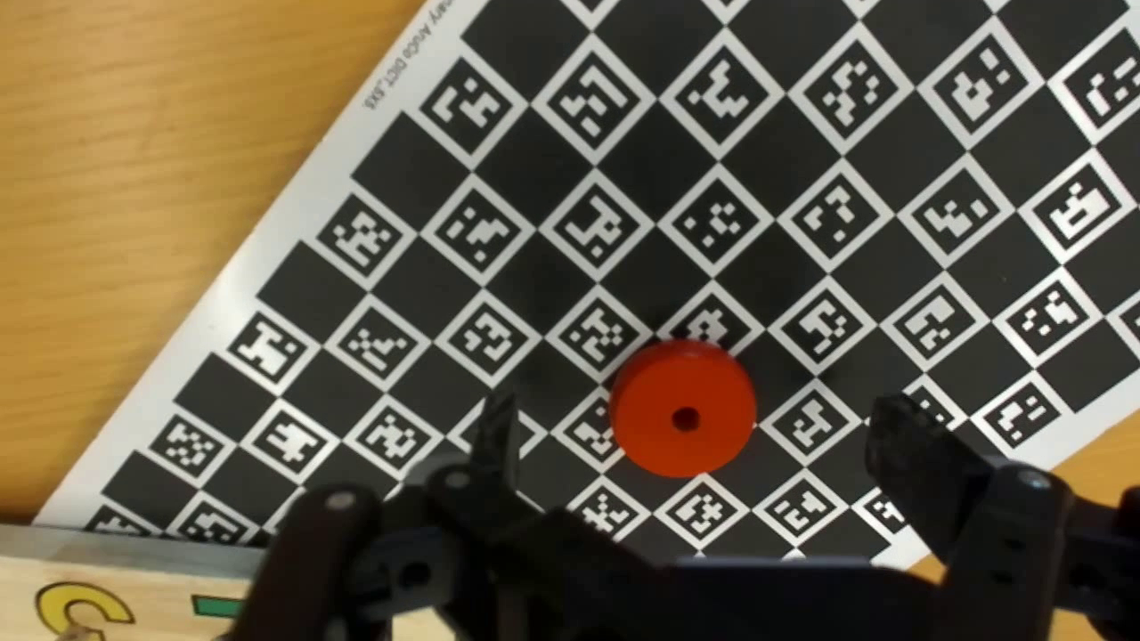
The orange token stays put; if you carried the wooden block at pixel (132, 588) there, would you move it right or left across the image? right
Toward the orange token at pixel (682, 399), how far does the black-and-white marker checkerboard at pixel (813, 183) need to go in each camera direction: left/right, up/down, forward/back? left: 2.9 centimetres, then down: 5.1 centimetres, then forward: 1.0 centimetres
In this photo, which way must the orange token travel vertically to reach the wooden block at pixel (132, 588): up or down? down
